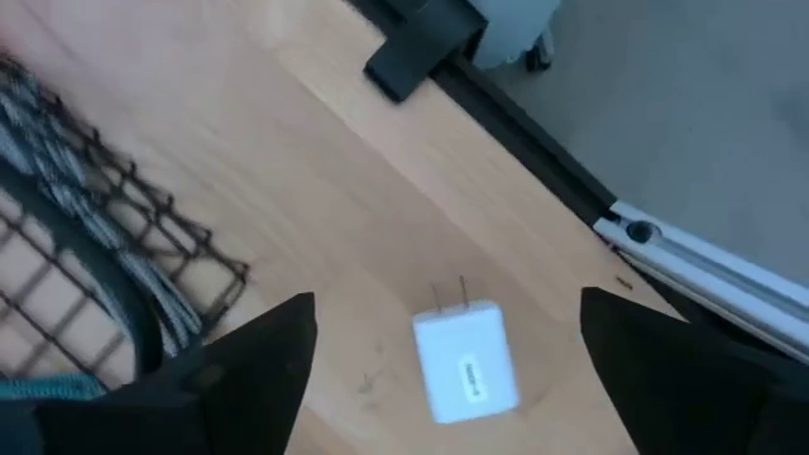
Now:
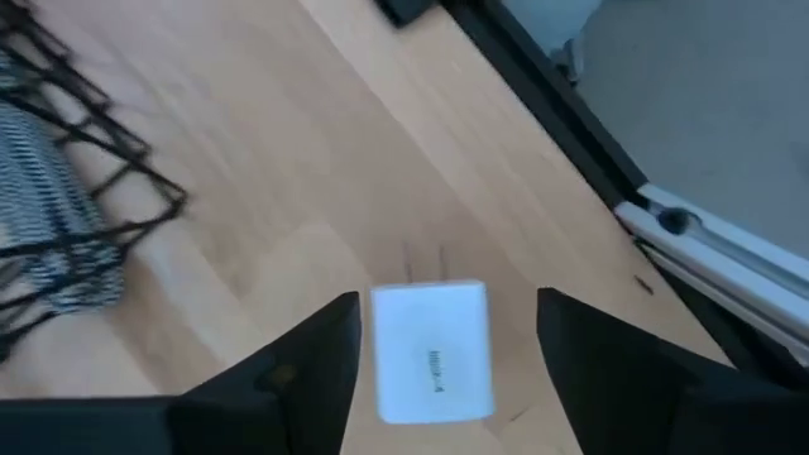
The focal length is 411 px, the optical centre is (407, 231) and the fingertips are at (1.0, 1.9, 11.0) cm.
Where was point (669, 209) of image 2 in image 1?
[635, 222]
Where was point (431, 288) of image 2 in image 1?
[459, 317]
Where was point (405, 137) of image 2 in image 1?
[415, 191]
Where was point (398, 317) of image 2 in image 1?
[439, 342]
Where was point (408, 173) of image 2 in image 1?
[423, 221]
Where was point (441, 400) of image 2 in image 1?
[479, 400]
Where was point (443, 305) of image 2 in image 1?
[470, 327]
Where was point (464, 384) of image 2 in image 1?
[495, 386]
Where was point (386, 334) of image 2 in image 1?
[431, 356]
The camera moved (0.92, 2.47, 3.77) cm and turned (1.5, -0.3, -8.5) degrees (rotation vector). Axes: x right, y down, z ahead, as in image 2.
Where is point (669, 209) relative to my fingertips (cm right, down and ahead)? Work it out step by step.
In image 1: (635, 222)
Lens distortion: small
Without the rotation = (635, 222) rotated by (-1.5, 0.3, 8.5) degrees = (636, 267)
Disparity in y = 267 - 209 = 58 px
Pixels from centre = 267 - 231 = 36 px
Depth = (focal length * move down - pixels from centre * move ahead) / disparity = (411 * 2.47 - 36 * 3.77) / 58 = (1015.17 - 135.72) / 58 = 879.45 / 58 = 15.2 cm
Right of the camera = (x - centre x) * depth / focal length = (669 - 407) * 15.2 / 411 = 9.7 cm
Down from the camera = (y - centre y) * depth / focal length = (209 - 231) * 15.2 / 411 = -0.8 cm
From the fingertips = (right, down, depth) - fingertips = (9.7, -0.8, 15.2) - (1.0, 1.9, 11.0) = (8.7, -2.7, 4.2) cm
Between the fingers? no
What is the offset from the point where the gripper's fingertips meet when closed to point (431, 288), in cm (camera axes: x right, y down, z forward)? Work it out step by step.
In image 1: (459, 317)
Lens distortion: small
Without the rotation = (459, 317) rotated by (-1.5, 0.3, 8.5) degrees = (447, 335)
Disparity in y = 335 - 288 = 47 px
Pixels from centre = 335 - 231 = 104 px
Depth = (focal length * move down - pixels from centre * move ahead) / disparity = (411 * 2.47 - 104 * 3.77) / 47 = (1015.17 - 392.08) / 47 = 623.09 / 47 = 13.3 cm
Right of the camera = (x - centre x) * depth / focal length = (431 - 407) * 13.3 / 411 = 0.8 cm
Down from the camera = (y - centre y) * depth / focal length = (288 - 231) * 13.3 / 411 = 1.8 cm
From the fingertips = (right, down, depth) - fingertips = (0.8, 1.8, 13.3) - (1.0, 1.9, 11.0) = (-0.2, -0.1, 2.3) cm
Between the fingers? no
